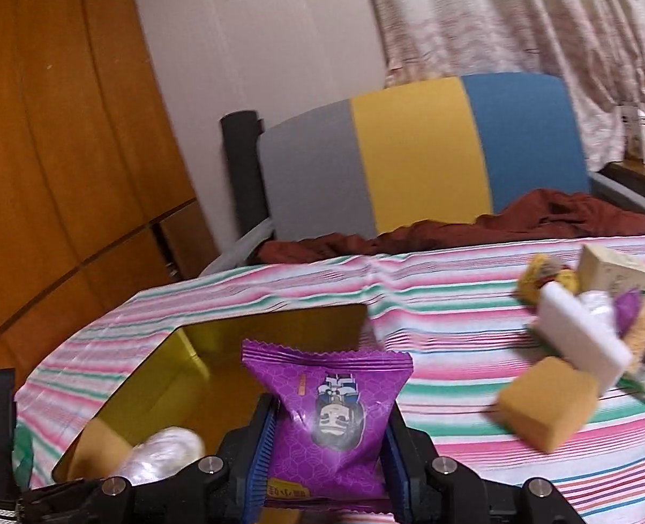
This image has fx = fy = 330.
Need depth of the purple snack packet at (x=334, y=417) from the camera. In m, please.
0.089 m.
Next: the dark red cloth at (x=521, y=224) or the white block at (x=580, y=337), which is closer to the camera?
The white block.
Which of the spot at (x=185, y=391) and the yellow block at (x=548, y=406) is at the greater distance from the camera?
The spot at (x=185, y=391).
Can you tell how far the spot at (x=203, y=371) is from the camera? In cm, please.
38.9 cm.
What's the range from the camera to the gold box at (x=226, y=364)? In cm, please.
38.8 cm.
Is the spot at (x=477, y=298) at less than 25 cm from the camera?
No.
